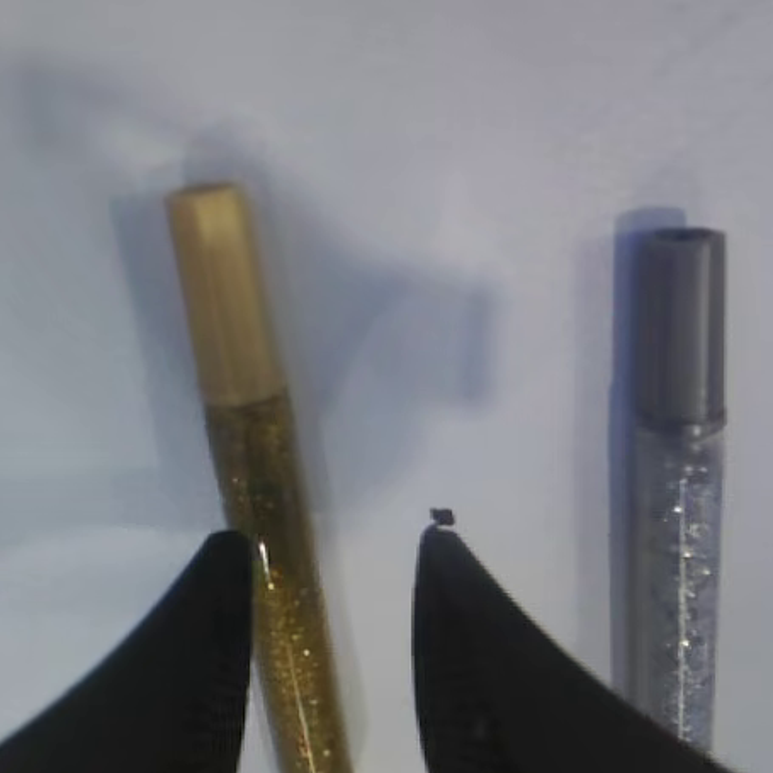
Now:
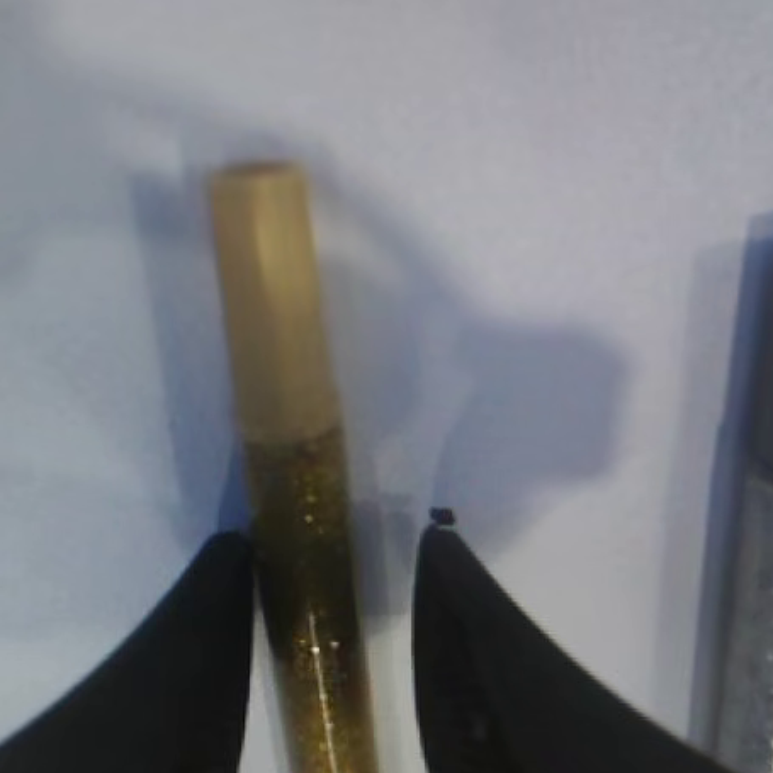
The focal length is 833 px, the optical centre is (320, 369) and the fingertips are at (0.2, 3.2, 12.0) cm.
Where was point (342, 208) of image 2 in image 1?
[278, 215]
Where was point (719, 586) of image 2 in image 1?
[623, 525]
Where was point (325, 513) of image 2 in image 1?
[272, 463]
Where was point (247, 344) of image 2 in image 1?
[205, 330]
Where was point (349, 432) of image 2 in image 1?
[293, 394]
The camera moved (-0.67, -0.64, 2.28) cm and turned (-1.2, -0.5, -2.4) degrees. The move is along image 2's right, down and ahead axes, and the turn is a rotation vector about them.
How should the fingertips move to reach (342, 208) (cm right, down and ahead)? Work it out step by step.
Match in image 1: (278, 215)
Lens distortion: small
With the camera's turn undone = (278, 215) rotated by (1.2, 0.5, 2.4) degrees = (292, 195)
Shift in x = 292 - 342 = -50 px
Pixels from centre = 292 - 320 = -28 px
Depth = (focal length * move right - pixels from centre * move ahead) / shift = (833 * (-0.67) - (-28) * 2.28) / (-50) = (-558.11 - (-63.84)) / (-50) = -494.27 / (-50) = 9.9 cm
Right of the camera = (x - centre x) * depth / focal length = (342 - 320) * 9.9 / 833 = 0.3 cm
Down from the camera = (y - centre y) * depth / focal length = (208 - 369) * 9.9 / 833 = -1.9 cm
Offset = (right, down, depth) - fingertips = (0.3, -1.9, 9.9) - (0.2, 3.2, 12.0) = (0.1, -5.1, -2.1) cm
Is that point where the fingertips would close? no
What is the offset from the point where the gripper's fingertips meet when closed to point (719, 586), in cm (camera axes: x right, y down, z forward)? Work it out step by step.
Match in image 1: (623, 525)
Lens distortion: small
With the camera's turn undone = (623, 525) rotated by (1.2, 0.5, 2.4) degrees = (624, 520)
Shift in x = 624 - 719 = -95 px
Pixels from centre = 624 - 320 = 304 px
Depth = (focal length * move right - pixels from centre * move ahead) / shift = (833 * (-0.67) - 304 * 2.28) / (-95) = (-558.11 - 693.12) / (-95) = -1251.23 / (-95) = 13.2 cm
Right of the camera = (x - centre x) * depth / focal length = (719 - 320) * 13.2 / 833 = 6.3 cm
Down from the camera = (y - centre y) * depth / focal length = (586 - 369) * 13.2 / 833 = 3.4 cm
Offset = (right, down, depth) - fingertips = (6.3, 3.4, 13.2) - (0.2, 3.2, 12.0) = (6.1, 0.2, 1.2) cm
Is that point where the fingertips would close? no
